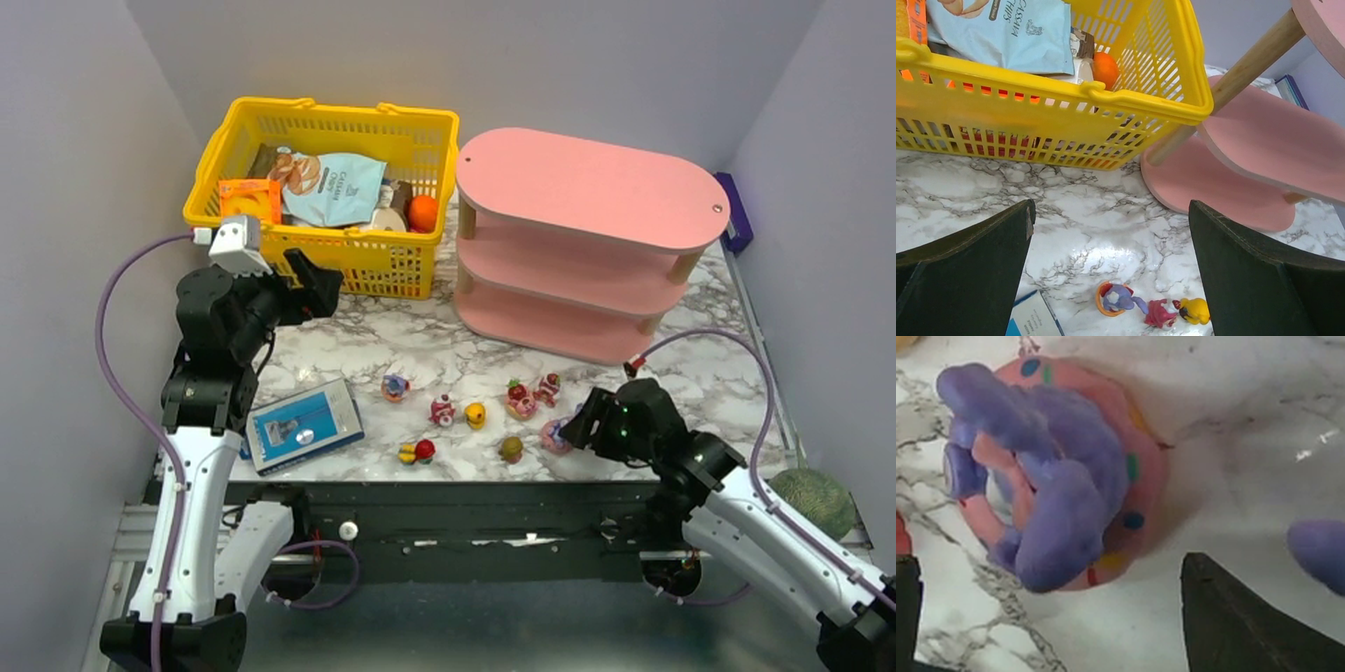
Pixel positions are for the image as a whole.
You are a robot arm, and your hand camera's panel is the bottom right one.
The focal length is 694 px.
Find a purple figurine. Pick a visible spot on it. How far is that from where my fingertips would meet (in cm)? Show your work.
Where the fingertips would meet: pixel (1048, 572), depth ≈ 14.9 cm
Purple figurine: pixel (1051, 495), depth ≈ 11.0 cm
Ahead = object depth - fingertip depth = 11.0 - 14.9 = -3.9 cm
Right of the fingertips ≈ 0.2 cm
Down from the fingertips ≈ -1.7 cm
Total distance = √(ahead² + right² + down²) = √((-3.9)² + 0.2² + (-1.7)²) = 4.3 cm
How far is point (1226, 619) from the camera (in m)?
0.105
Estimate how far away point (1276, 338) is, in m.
0.154
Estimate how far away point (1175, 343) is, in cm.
16.6
